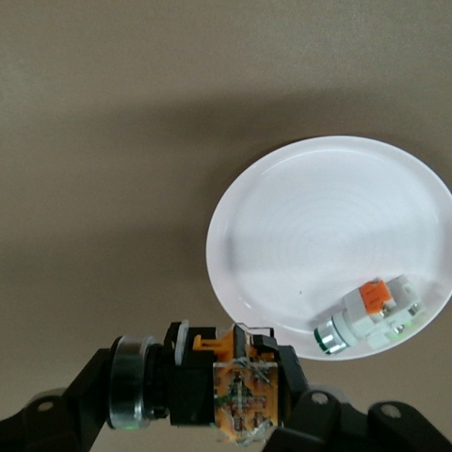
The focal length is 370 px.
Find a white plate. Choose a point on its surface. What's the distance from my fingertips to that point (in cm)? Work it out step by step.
Where the fingertips would meet: at (194, 360), depth: about 16.4 cm
White plate: at (330, 214), depth: about 27.3 cm
Ahead = object depth - fingertip depth = 27.3 - 16.4 = 10.9 cm
Right of the fingertips: about 9.5 cm
Down from the fingertips: about -7.0 cm
Distance = sqrt(ahead^2 + right^2 + down^2) = sqrt(10.9^2 + 9.5^2 + (-7.0)^2) = 16.1 cm
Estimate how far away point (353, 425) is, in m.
0.10
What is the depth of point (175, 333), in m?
0.15
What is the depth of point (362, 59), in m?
0.23
